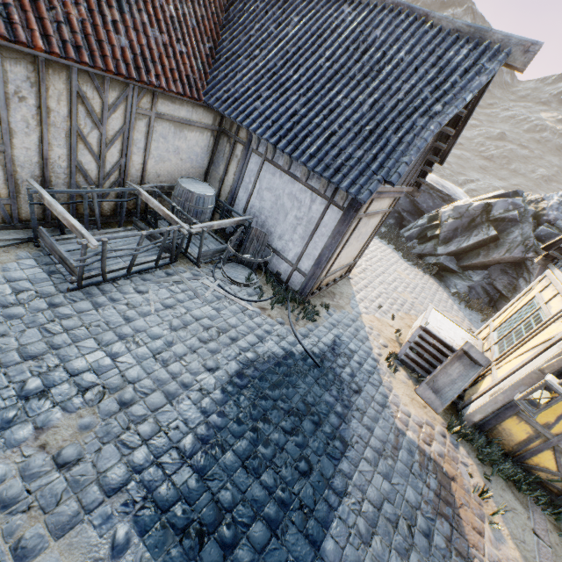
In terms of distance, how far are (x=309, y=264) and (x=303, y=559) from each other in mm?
4977

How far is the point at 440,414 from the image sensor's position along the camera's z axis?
5.87 meters

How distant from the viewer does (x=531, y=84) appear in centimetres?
7856

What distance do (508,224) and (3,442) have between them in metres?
16.3

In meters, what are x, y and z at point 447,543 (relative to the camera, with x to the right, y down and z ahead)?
(2.30, 3.64, 3.89)

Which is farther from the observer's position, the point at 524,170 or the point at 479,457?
the point at 524,170

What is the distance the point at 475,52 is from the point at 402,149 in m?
2.49

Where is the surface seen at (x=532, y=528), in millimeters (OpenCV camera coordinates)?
(4148, 4075, 4633)

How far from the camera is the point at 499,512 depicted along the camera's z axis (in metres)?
4.43

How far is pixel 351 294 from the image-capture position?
27.5 ft

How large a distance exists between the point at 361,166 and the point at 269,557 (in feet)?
17.9

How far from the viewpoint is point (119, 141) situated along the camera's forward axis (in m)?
5.48

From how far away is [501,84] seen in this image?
7600 cm

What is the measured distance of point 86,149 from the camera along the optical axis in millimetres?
5141

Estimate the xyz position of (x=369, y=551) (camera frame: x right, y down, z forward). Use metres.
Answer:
(1.08, 3.31, 3.45)

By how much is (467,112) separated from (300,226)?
14.3ft

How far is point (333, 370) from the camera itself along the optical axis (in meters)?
5.61

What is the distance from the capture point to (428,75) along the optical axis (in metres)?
5.18

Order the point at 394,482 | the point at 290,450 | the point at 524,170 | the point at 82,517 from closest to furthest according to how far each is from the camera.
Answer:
1. the point at 82,517
2. the point at 290,450
3. the point at 394,482
4. the point at 524,170

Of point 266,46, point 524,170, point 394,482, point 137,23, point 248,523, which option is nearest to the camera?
point 248,523

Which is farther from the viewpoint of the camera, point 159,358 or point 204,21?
point 204,21

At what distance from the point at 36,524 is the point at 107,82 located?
236 inches
